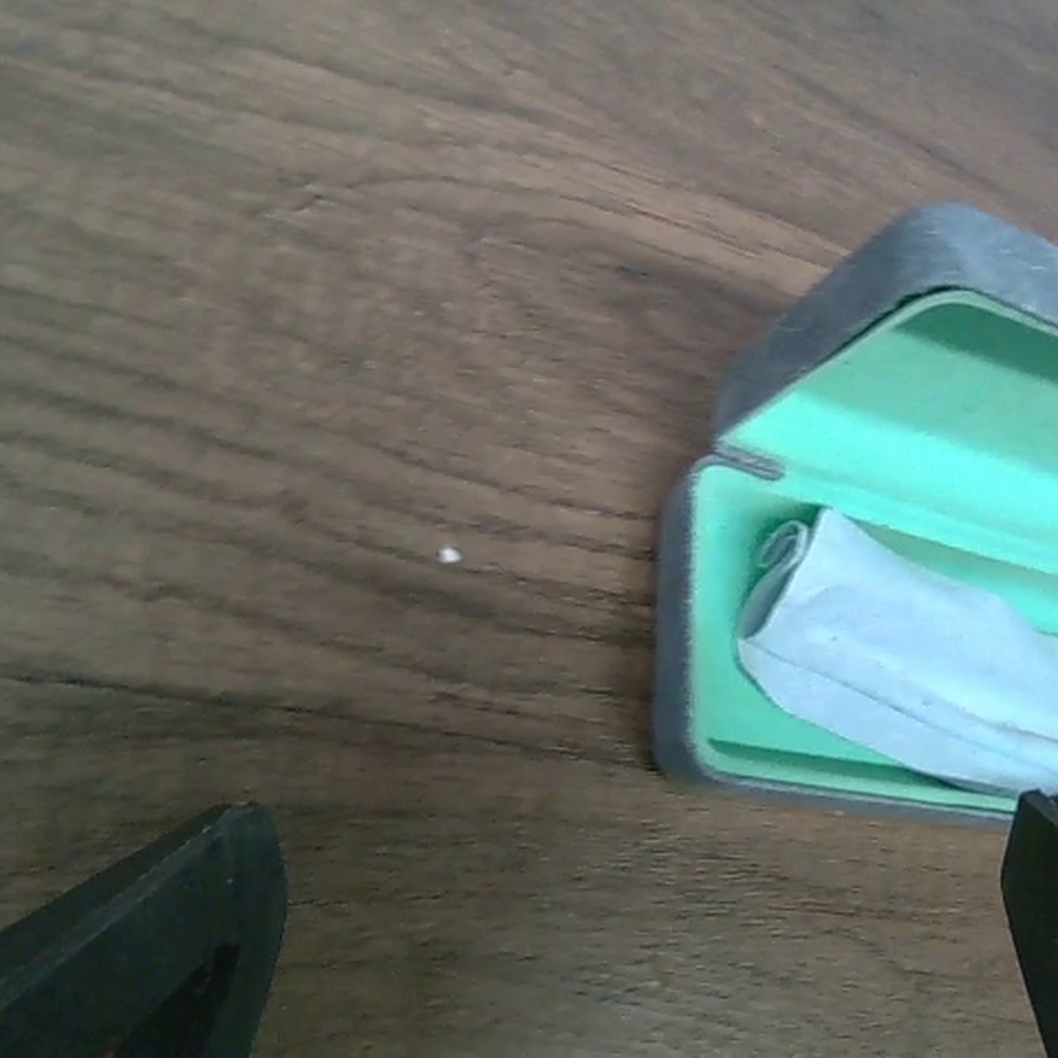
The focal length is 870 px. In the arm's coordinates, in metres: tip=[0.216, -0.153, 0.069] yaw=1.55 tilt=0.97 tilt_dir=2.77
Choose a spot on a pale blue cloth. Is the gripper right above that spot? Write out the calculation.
Pale blue cloth: at (962, 673)
Going straight down, the gripper lands at: (488, 886)
Gap right in the image ~ 0.103 m
Gap up in the image ~ 0.046 m
Image right, in the arm's axes = (cos(yaw), sin(yaw)) = (cos(1.55), sin(1.55)) = (0.021, 1.000)
Image up, in the arm's axes = (-sin(yaw), cos(yaw)) = (-1.000, 0.021)
Move = gap right * image right + gap up * image up = 0.103 * (0.021, 1.000) + 0.046 * (-1.000, 0.021) = (-0.044, 0.104) m
New position = tip + move = (0.216, -0.153) + (-0.044, 0.104) = (0.172, -0.049) m
Length of the move = sqrt((-0.044)**2 + 0.104**2) = 0.113 m
Lined up (within 0.02 m)? 0.113 >= 0.02, so no
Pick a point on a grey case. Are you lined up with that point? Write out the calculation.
Grey case: at (873, 287)
Going straight down, the gripper lands at: (488, 886)
Gap right in the image ~ 0.032 m
Gap up in the image ~ 0.081 m
Image right, in the arm's axes = (cos(yaw), sin(yaw)) = (cos(1.55), sin(1.55)) = (0.021, 1.000)
Image up, in the arm's axes = (-sin(yaw), cos(yaw)) = (-1.000, 0.021)
Move = gap right * image right + gap up * image up = 0.032 * (0.021, 1.000) + 0.081 * (-1.000, 0.021) = (-0.080, 0.034) m
New position = tip + move = (0.216, -0.153) + (-0.080, 0.034) = (0.136, -0.119) m
Length of the move = sqrt((-0.080)**2 + 0.034**2) = 0.087 m
Lined up (within 0.02 m)? 0.087 >= 0.02, so no
